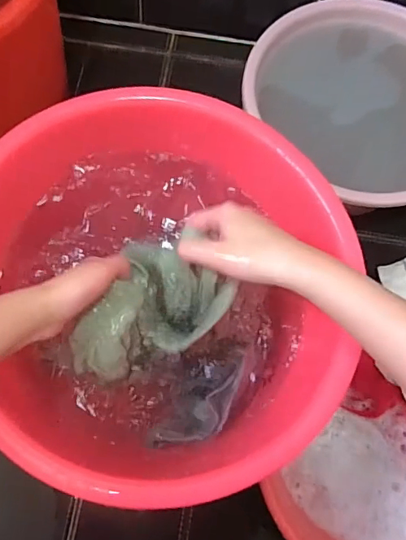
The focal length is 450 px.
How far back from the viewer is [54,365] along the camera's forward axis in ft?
1.45

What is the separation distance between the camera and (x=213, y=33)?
0.84m

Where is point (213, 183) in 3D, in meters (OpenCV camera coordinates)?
(0.010, -0.093, 0.495)

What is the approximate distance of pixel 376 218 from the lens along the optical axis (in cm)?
79.4

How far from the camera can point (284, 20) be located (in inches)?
28.12

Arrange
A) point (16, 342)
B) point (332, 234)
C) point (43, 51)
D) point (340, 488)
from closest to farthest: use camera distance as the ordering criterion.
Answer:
1. point (16, 342)
2. point (332, 234)
3. point (340, 488)
4. point (43, 51)

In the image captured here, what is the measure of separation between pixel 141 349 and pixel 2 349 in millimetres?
160

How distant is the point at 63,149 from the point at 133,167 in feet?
0.25

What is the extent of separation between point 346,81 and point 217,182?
14.98 inches

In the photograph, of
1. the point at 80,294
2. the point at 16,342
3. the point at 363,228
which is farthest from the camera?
the point at 363,228

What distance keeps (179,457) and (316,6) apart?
0.68 meters

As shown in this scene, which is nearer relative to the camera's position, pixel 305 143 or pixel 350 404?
pixel 350 404

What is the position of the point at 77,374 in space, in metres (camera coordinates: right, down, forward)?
(-0.120, 0.100, 0.422)

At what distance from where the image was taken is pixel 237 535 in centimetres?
72.8

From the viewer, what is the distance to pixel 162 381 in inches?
17.74

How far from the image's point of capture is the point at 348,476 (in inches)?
24.24

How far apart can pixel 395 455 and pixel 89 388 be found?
446 millimetres

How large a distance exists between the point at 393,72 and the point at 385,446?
0.56 metres

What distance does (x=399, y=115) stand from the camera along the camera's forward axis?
2.410ft

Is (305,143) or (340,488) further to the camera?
(305,143)

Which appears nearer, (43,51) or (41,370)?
(41,370)

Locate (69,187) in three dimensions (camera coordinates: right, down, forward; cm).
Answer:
(-14.6, -8.9, 48.5)

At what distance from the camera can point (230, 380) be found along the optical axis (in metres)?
0.48
